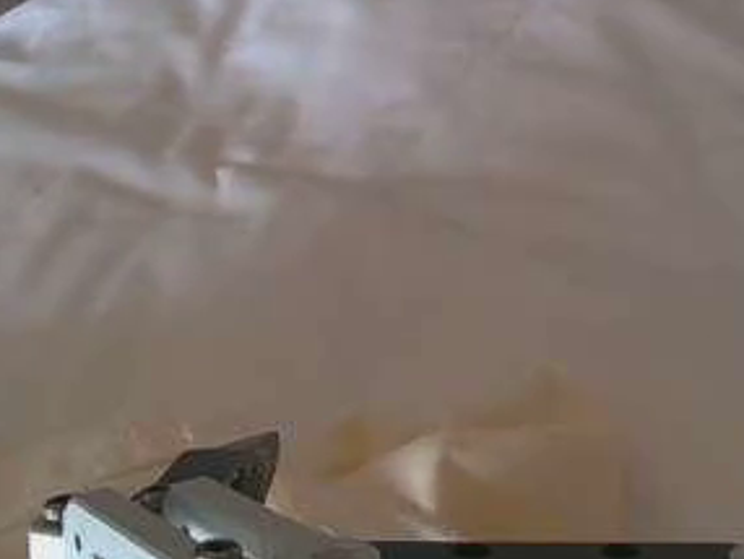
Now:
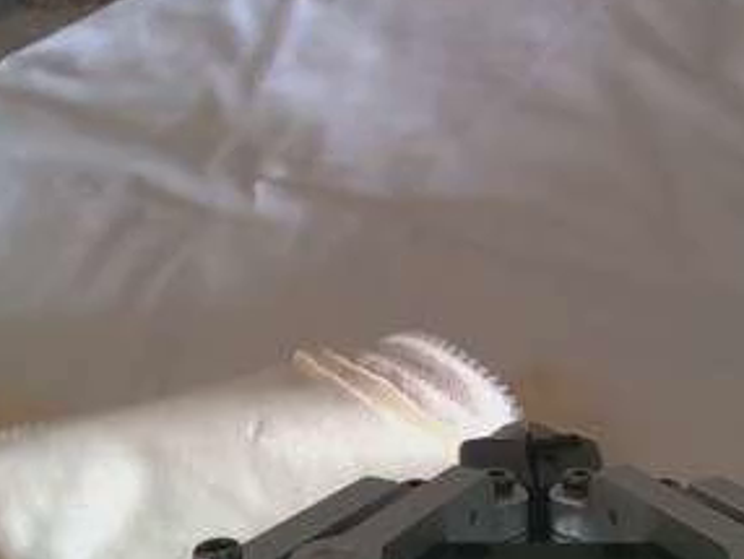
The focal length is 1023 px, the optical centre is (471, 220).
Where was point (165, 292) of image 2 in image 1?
[113, 304]
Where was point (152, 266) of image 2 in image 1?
[99, 274]
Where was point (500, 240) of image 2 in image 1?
[497, 223]
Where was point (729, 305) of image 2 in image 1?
out of view
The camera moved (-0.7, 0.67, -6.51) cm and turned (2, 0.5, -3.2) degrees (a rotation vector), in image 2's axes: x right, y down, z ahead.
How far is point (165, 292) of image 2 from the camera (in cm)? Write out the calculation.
In image 1: (113, 304)
Lens distortion: small
Without the rotation = (113, 304) rotated by (-2, -0.5, 3.2) degrees = (97, 320)
Disparity in x = 97 − 165 = -68 px
Pixels from centre = 97 − 471 = -374 px
Depth = (focal length × move right − pixels from centre × move ahead) / disparity = (1023 × (-0.7) − (-374) × (-6.51)) / (-68) = (-716.1 − 2434.74) / (-68) = -3150.84 / (-68) = 46.3 cm
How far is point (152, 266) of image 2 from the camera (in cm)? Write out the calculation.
In image 1: (99, 274)
Lens distortion: small
Without the rotation = (99, 274) rotated by (-2, -0.5, 3.2) degrees = (85, 289)
Disparity in x = 85 − 152 = -67 px
Pixels from centre = 85 − 471 = -386 px
Depth = (focal length × move right − pixels from centre × move ahead) / disparity = (1023 × (-0.7) − (-386) × (-6.51)) / (-67) = (-716.1 − 2512.86) / (-67) = -3228.96 / (-67) = 48.2 cm
